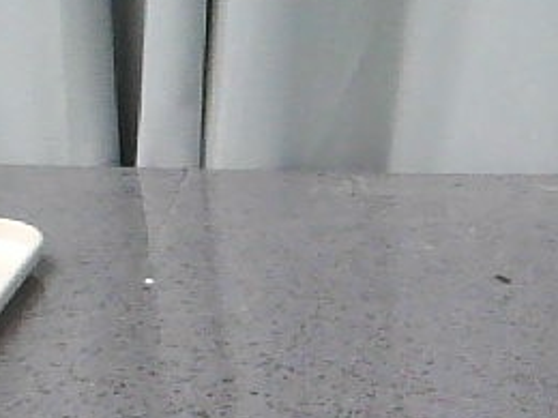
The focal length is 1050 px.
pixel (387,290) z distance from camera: 467 mm
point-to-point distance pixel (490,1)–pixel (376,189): 130 mm
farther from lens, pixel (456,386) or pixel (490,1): Pixel (490,1)
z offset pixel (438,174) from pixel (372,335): 241 mm
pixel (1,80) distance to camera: 664 mm
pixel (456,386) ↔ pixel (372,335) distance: 53 mm
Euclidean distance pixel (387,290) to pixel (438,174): 206 mm
